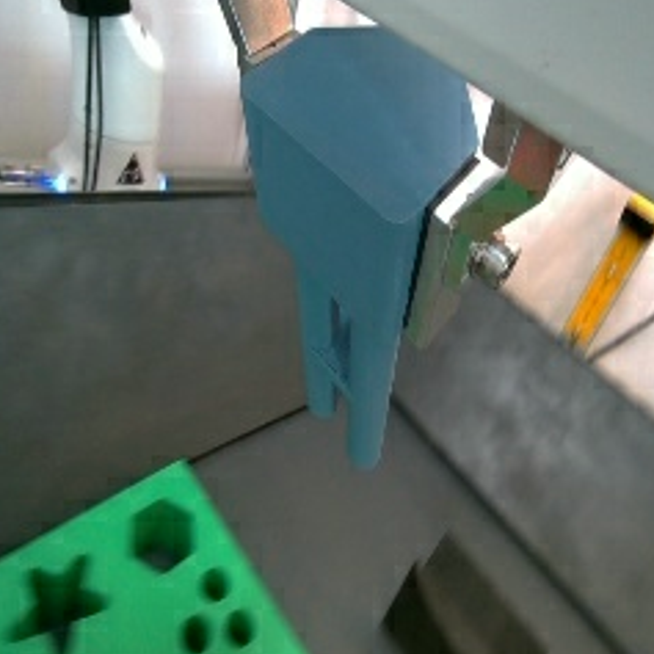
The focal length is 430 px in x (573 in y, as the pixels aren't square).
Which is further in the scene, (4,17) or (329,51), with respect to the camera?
(4,17)

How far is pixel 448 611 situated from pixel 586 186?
0.50 meters

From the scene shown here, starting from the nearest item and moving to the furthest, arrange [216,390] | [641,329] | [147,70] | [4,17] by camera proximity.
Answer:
[216,390] → [147,70] → [641,329] → [4,17]

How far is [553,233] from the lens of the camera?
2.232ft

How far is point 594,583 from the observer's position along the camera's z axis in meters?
0.51

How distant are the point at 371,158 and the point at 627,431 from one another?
1.926 ft

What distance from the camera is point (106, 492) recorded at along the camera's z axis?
38.9 cm

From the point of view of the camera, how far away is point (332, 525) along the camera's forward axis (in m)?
0.47

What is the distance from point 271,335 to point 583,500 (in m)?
0.42

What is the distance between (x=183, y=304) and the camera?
0.45 meters

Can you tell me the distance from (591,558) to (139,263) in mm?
570

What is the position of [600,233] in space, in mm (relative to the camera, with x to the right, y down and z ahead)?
(404, -104, 640)

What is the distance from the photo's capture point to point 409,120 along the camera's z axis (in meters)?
0.12

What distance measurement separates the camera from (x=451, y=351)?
2.108 ft

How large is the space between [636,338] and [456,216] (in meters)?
0.67

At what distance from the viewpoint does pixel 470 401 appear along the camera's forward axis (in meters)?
0.61

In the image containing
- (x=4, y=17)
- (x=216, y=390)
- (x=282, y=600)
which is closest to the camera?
(x=282, y=600)

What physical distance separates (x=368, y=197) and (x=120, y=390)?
36.2 cm

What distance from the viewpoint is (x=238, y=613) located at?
0.32 metres

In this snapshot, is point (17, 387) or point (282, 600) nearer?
point (17, 387)

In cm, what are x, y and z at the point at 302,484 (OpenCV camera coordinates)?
(-2.8, 13.4, 48.9)

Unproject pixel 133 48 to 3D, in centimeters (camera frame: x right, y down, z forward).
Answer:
(-23.5, -25.4, 51.6)
